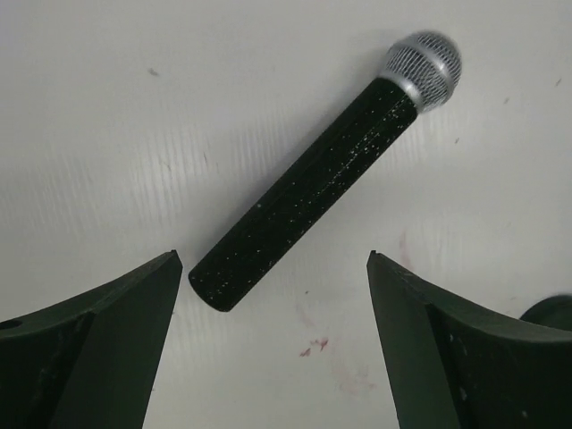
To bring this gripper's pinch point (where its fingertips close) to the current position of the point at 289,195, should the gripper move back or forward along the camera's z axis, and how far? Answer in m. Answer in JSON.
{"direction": "forward", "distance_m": 0.074}

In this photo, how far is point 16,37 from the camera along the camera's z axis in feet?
0.717

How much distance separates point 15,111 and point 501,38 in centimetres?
35.4

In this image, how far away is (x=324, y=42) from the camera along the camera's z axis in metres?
0.249

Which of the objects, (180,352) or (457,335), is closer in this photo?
(457,335)

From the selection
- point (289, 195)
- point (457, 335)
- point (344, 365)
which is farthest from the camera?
point (344, 365)

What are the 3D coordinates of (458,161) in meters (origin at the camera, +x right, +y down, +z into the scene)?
(0.136, -0.046, 0.279)

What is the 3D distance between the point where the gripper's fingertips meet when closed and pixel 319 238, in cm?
12.4

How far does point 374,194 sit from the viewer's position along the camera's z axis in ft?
0.891

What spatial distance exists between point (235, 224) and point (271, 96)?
0.312 ft

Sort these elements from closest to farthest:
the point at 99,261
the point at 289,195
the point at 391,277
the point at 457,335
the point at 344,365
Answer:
1. the point at 457,335
2. the point at 391,277
3. the point at 289,195
4. the point at 99,261
5. the point at 344,365

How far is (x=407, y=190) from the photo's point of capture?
276 millimetres

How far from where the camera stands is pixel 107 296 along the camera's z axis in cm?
9.7

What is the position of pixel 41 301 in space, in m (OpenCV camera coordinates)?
(-0.174, 0.058, 0.244)

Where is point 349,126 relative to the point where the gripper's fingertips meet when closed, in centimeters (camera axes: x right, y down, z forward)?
(4.5, -7.7, 7.3)

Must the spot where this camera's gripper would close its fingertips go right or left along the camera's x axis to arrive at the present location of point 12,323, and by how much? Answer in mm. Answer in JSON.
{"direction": "left", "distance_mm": 56}

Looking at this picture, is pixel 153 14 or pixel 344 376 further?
pixel 344 376

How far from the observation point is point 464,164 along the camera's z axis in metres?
0.280

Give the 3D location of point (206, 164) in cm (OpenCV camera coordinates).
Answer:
(-5.8, -3.8, 24.8)

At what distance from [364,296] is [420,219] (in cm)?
7.7

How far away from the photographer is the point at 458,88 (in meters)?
0.270

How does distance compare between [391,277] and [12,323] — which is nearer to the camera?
[12,323]

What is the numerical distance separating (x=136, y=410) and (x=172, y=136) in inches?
7.10

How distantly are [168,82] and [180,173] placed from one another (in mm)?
62

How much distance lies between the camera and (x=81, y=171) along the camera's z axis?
236mm

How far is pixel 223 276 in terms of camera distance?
8.86 inches

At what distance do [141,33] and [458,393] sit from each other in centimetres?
26.0
